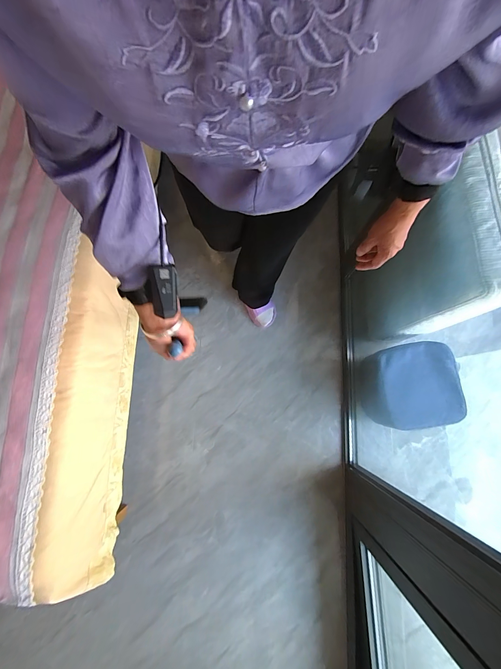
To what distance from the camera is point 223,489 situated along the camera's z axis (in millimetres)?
1111

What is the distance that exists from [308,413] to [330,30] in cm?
114.6

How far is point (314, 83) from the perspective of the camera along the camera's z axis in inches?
7.14

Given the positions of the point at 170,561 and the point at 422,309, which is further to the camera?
the point at 170,561

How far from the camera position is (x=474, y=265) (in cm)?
64.6

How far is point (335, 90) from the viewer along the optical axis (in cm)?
18.4

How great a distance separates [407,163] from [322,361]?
885 millimetres

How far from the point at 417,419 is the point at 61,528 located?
3.379ft

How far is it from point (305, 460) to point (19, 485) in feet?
2.930

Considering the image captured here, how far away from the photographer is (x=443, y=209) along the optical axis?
2.422 ft

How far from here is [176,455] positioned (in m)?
1.117

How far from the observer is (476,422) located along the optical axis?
1.114 metres

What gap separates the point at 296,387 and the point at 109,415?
699 millimetres

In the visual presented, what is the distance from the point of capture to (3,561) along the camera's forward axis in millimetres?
622

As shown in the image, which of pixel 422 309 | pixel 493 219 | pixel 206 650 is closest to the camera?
pixel 493 219

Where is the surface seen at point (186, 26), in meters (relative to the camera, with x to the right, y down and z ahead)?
(-0.036, -0.175, 0.164)

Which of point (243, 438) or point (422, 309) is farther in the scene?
point (243, 438)

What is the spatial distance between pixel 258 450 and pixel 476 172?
1080 millimetres

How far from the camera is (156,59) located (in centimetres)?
17.6

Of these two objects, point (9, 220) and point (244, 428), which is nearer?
point (9, 220)

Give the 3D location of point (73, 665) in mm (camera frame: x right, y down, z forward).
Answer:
(-600, 1117, 979)

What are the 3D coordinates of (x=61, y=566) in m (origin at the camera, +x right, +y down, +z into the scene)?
(-0.439, 0.540, 0.674)

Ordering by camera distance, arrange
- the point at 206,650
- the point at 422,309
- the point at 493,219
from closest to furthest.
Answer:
the point at 493,219
the point at 422,309
the point at 206,650
